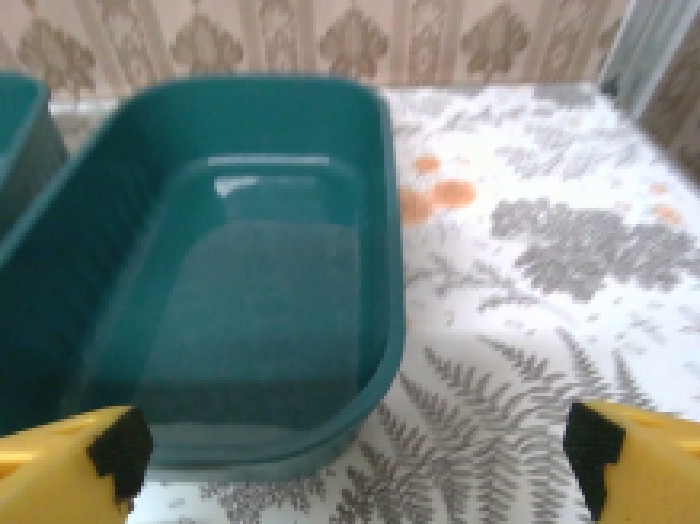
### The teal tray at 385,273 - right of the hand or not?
Yes

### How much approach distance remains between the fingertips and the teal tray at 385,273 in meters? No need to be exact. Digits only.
0.08

